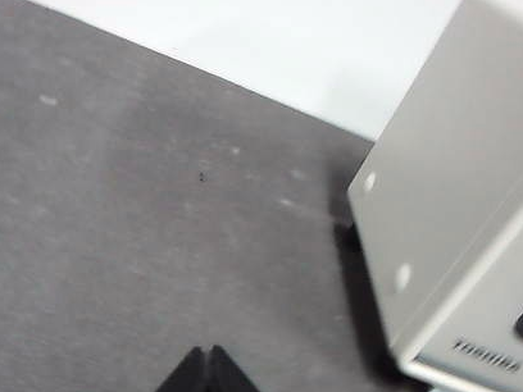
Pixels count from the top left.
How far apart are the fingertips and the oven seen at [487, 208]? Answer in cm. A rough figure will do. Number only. 22
